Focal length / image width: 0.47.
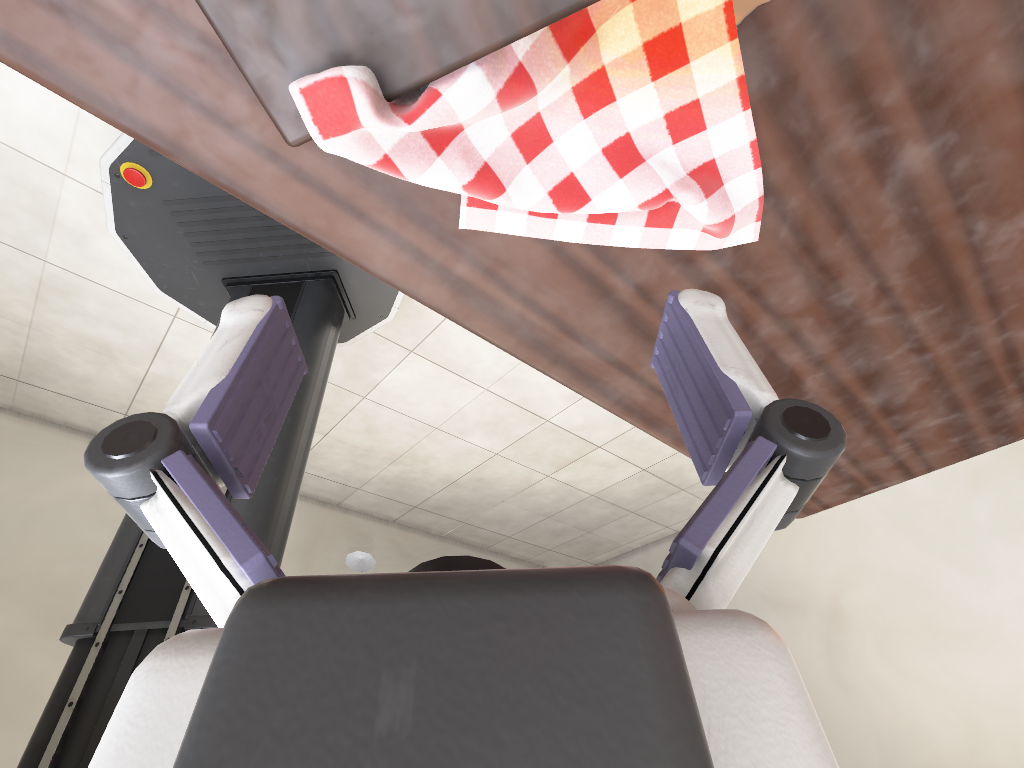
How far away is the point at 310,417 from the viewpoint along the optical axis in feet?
2.863

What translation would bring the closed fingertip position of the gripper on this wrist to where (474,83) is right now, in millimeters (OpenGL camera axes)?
(-12, 148, -138)

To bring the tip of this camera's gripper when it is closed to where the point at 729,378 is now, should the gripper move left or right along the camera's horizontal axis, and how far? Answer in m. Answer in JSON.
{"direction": "right", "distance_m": 0.054}

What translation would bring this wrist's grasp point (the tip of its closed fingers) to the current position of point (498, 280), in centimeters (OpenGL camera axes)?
(-0.4, 7.9, -32.3)

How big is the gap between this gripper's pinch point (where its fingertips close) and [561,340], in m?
0.392

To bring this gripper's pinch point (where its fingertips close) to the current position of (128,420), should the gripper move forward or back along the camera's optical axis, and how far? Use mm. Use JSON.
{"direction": "back", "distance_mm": 43}

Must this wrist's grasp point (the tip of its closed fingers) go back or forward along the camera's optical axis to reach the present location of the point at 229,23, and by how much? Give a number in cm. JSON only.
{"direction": "forward", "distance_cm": 11.7}

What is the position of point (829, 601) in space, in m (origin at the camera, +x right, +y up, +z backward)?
(1.323, -0.906, -2.098)

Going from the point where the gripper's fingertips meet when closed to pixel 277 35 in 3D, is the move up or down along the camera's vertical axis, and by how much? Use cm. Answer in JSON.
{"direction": "up", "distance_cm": 16.1}

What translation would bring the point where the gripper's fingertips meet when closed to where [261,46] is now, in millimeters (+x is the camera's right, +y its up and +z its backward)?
(-120, 158, -122)

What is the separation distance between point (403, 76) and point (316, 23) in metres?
0.046

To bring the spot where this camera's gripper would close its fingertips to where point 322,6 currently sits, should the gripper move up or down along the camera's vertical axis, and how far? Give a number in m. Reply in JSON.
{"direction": "up", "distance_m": 0.170}

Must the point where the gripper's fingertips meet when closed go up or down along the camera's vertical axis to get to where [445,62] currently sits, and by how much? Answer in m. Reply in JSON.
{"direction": "up", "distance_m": 0.151}

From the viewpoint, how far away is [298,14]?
24.9cm

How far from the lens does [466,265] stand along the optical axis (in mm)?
444

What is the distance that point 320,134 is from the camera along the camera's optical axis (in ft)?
0.867

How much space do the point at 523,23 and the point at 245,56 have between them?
0.144m

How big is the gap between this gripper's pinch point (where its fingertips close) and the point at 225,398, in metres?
0.062

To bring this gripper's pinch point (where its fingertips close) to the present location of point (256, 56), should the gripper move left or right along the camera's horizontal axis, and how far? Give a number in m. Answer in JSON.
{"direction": "left", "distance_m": 0.124}
